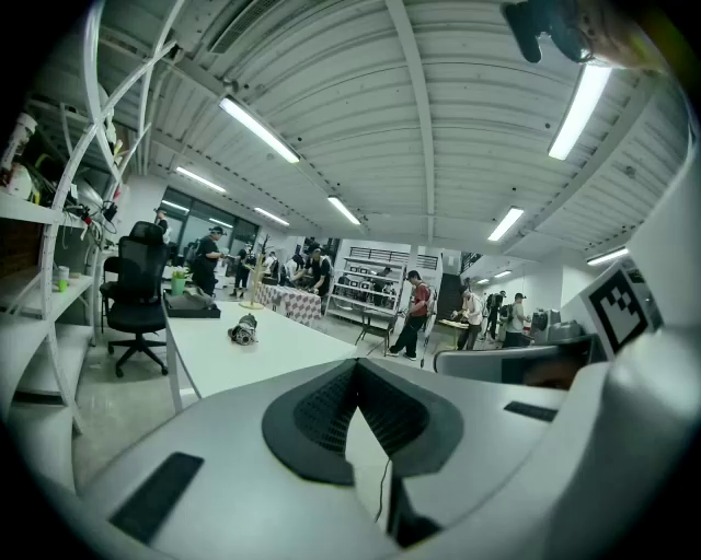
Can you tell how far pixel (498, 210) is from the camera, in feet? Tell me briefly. Approximately 7.6 feet.
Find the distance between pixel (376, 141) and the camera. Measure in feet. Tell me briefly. About 5.8 feet.
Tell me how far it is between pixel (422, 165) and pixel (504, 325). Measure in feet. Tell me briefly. Roughly 16.9 feet in a straight line.
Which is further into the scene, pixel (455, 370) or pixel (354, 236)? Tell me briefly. Pixel (354, 236), I'd say.
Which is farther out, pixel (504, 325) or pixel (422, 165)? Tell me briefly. Pixel (504, 325) is further.
